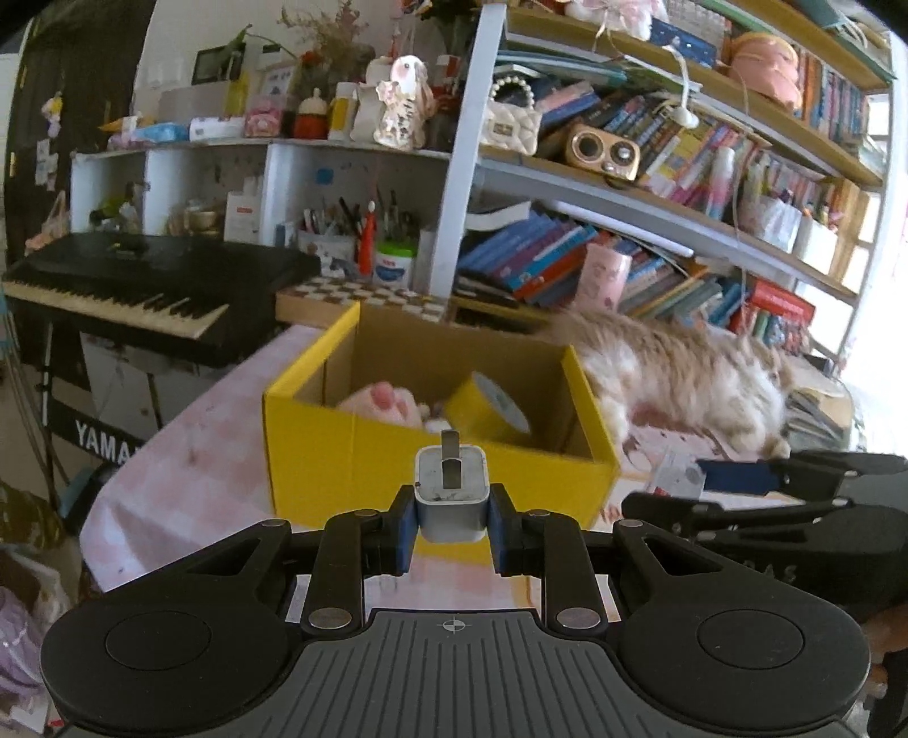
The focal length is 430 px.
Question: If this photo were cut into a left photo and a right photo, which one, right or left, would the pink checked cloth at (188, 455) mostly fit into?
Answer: Left.

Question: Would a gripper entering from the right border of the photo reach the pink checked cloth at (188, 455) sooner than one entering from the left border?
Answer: No.

